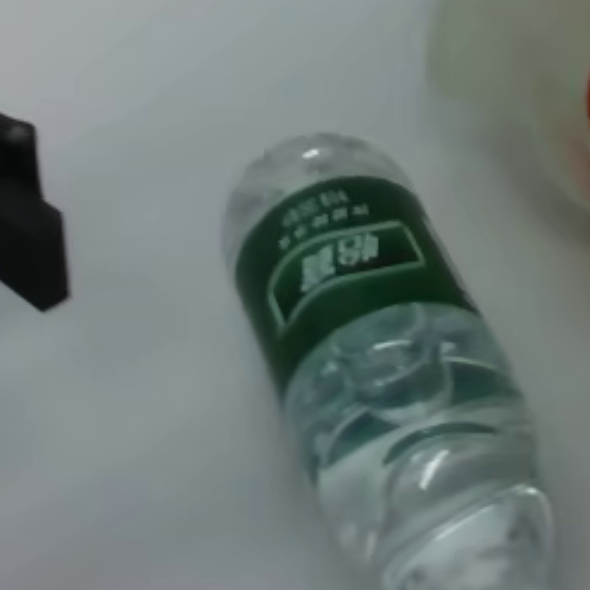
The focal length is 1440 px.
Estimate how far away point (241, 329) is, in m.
0.450
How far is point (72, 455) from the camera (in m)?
0.428
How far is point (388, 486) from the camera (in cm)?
33.7
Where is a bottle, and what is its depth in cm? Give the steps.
Location: (398, 396)
Endpoints: (311, 483), (514, 385)
Apparent size = √((514 - 311)² + (483 - 385)²) = 225 px
True size ≈ 5.5 cm
Depth = focal length × true size / apparent size = 1440 × 5.5 / 225 = 35.2 cm
